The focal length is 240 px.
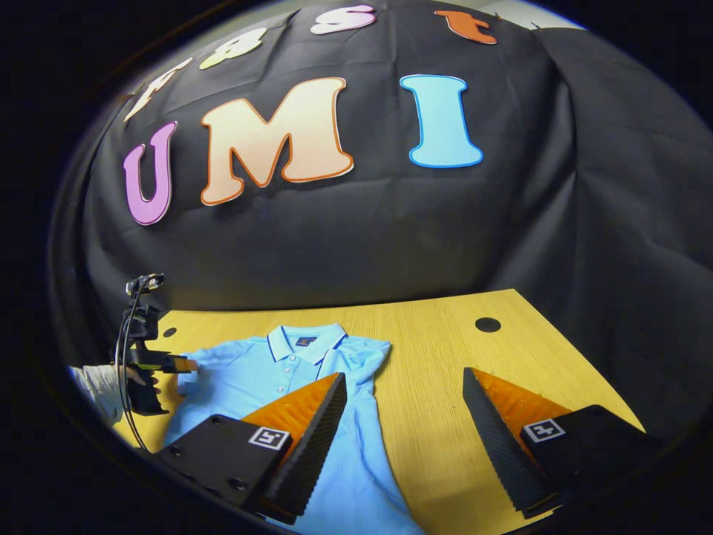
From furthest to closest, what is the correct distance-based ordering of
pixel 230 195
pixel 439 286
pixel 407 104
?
pixel 439 286
pixel 230 195
pixel 407 104

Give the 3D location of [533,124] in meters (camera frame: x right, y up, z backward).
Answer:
(0.435, 0.446, -0.381)

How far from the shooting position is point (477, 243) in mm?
507

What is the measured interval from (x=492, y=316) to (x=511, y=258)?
21.9 cm

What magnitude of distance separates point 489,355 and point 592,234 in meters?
0.55

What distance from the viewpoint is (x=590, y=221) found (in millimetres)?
423

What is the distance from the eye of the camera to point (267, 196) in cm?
47.2

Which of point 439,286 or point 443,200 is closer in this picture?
point 443,200

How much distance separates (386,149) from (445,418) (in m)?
0.55

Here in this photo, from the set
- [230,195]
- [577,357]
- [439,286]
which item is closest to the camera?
[577,357]

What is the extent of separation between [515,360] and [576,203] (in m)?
0.58

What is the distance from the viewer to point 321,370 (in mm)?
362

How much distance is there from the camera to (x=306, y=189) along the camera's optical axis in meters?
0.47

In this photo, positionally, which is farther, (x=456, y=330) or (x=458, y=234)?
(x=458, y=234)

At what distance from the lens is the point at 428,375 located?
1.078 feet

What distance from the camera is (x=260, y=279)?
0.56 meters

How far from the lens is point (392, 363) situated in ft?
1.22

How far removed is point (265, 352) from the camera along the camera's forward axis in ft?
1.40

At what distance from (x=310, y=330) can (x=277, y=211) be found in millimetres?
296

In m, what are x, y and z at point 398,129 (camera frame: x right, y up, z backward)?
(0.073, 0.335, -0.422)

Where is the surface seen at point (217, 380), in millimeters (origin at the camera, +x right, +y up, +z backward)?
(-282, -236, -350)

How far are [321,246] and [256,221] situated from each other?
0.549ft
